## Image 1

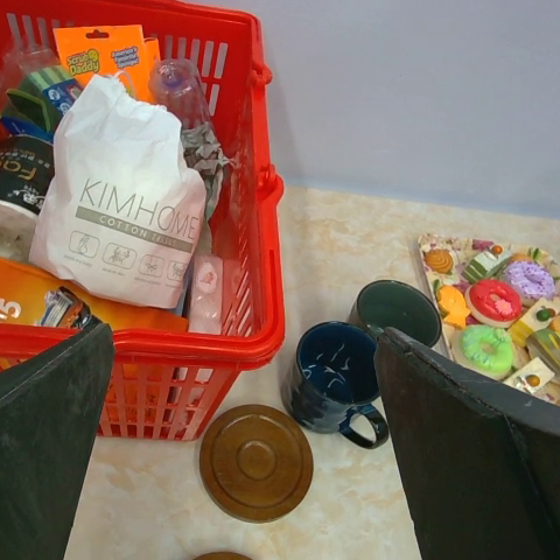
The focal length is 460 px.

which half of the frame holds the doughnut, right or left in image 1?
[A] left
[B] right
B
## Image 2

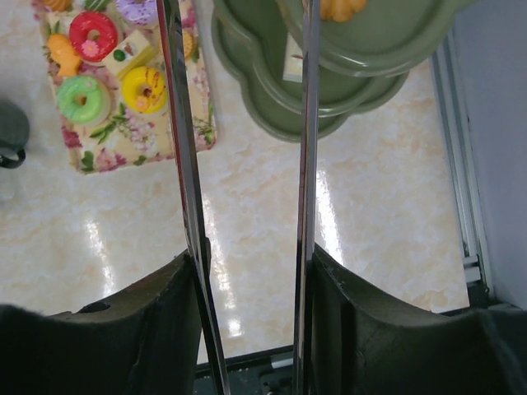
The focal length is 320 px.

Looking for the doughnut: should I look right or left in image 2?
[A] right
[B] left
B
